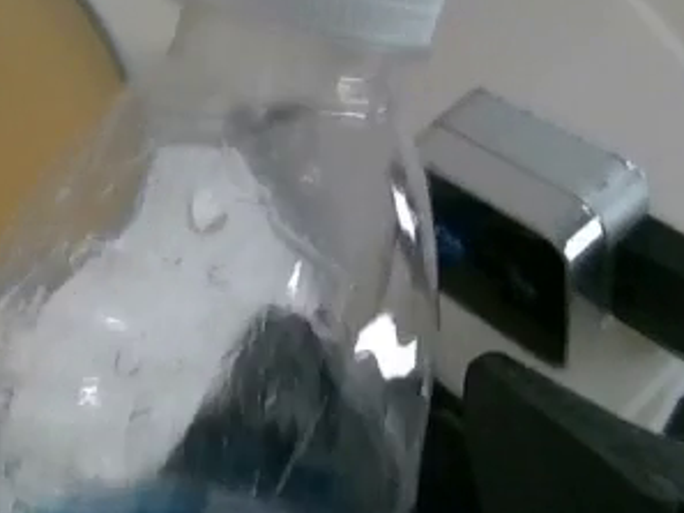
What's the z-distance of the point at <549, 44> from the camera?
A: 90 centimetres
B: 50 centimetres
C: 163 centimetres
A
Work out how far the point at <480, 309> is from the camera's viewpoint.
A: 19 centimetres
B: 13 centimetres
A
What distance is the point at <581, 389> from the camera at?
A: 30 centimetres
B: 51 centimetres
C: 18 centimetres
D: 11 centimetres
C
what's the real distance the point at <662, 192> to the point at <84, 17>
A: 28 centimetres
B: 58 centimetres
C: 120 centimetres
B
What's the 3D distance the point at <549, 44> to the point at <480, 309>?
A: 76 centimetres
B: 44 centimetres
A
